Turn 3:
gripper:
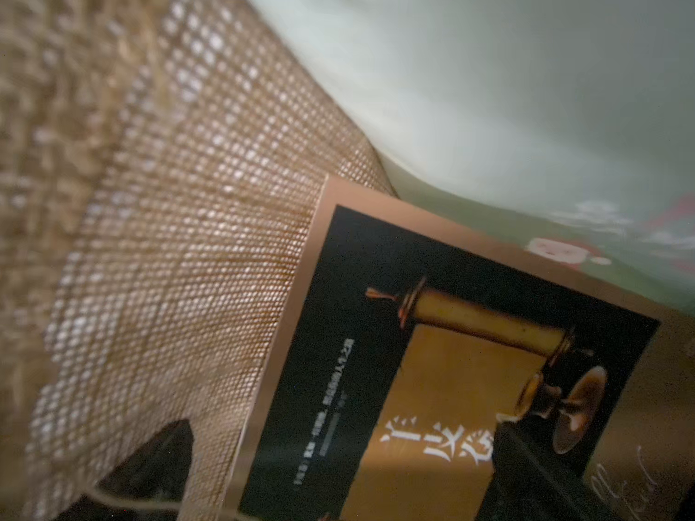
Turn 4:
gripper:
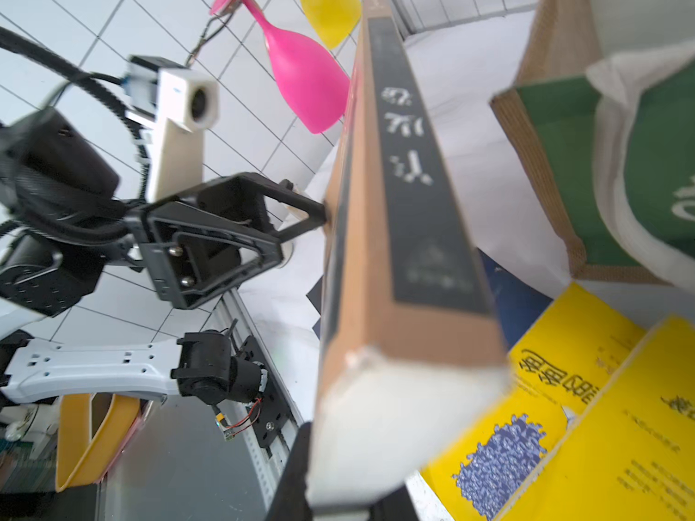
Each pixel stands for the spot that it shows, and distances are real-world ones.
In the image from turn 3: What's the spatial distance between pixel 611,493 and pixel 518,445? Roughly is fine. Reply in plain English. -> The vector from pixel 611,493 to pixel 518,445 has a length of 96mm.
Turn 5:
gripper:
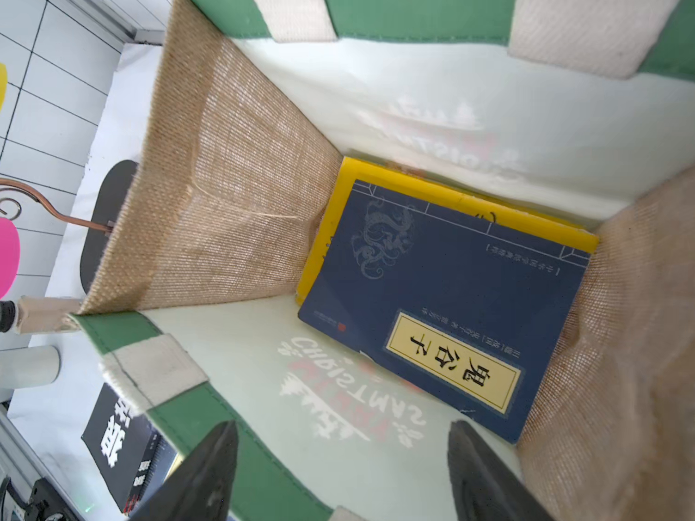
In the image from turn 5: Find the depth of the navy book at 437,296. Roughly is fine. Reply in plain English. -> The range from the camera to the navy book at 437,296 is 250mm.
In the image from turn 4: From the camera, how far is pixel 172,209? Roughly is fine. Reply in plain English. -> The range from the camera to pixel 172,209 is 195mm.
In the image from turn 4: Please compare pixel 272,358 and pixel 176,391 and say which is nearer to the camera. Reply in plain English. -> Of pixel 272,358 and pixel 176,391, the one in front from the camera's view is pixel 176,391.
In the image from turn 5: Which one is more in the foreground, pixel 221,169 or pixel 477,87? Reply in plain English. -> Between pixel 477,87 and pixel 221,169, the nearer to the camera turns out to be pixel 477,87.
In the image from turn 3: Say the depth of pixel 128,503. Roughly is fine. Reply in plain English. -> From the lens, pixel 128,503 is about 64mm away.
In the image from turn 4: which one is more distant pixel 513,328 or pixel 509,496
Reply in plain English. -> As for pixel 513,328 and pixel 509,496, the farther away is pixel 513,328.
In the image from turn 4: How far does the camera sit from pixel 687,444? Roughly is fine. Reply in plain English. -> Pixel 687,444 lies at roughly 202mm from the camera.
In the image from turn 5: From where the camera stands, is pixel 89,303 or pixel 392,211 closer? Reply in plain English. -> When pixel 89,303 and pixel 392,211 are compared by distance to the camera, the closer is pixel 89,303.
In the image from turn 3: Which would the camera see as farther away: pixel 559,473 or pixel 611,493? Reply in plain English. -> For pixel 559,473 versus pixel 611,493, the deeper object is pixel 611,493.
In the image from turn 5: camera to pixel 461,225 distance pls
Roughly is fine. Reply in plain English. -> The camera depth at pixel 461,225 is 250mm.
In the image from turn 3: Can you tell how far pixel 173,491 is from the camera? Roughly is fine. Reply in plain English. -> Along the camera's viewing axis, pixel 173,491 is 82mm out.
